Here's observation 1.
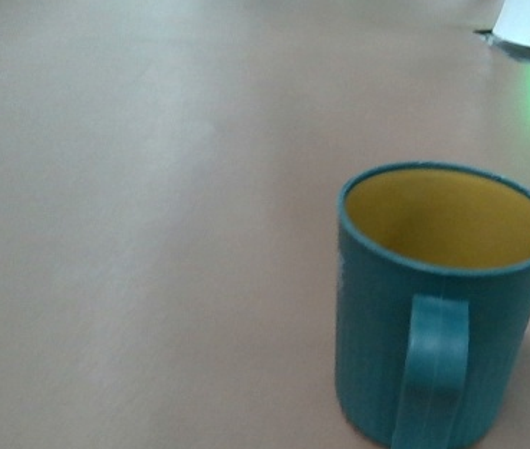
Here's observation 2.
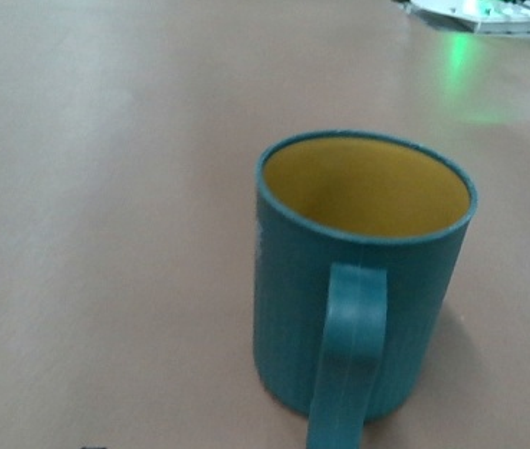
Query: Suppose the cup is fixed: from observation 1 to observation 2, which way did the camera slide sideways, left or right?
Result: Right
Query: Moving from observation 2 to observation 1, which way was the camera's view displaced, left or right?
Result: Left
